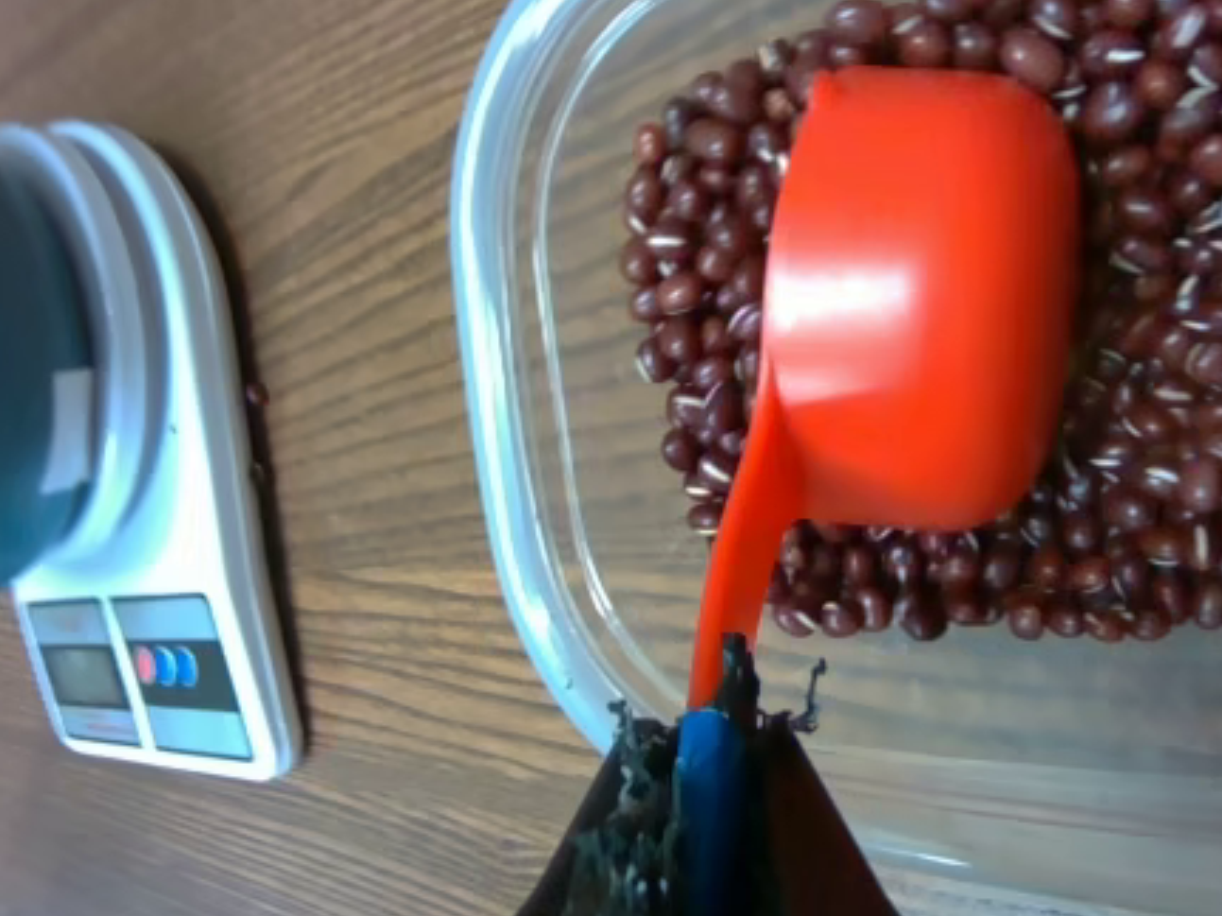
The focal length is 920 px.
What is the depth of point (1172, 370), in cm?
11.8
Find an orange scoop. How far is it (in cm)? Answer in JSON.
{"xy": [925, 242], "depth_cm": 10.7}
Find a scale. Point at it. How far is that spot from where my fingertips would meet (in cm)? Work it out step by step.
Where the fingertips would meet: at (736, 774), depth ≈ 9.5 cm
Scale: at (143, 599), depth ≈ 30.0 cm
Forward = object depth - fingertip depth = 30.0 - 9.5 = 20.5 cm
Right of the fingertips ≈ -19.5 cm
Down from the fingertips ≈ 1.9 cm
Total distance = √(forward² + right² + down²) = √(20.5² + (-19.5)² + 1.9²) = 28.4 cm
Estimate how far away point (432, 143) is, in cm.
23.9
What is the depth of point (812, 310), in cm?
11.0
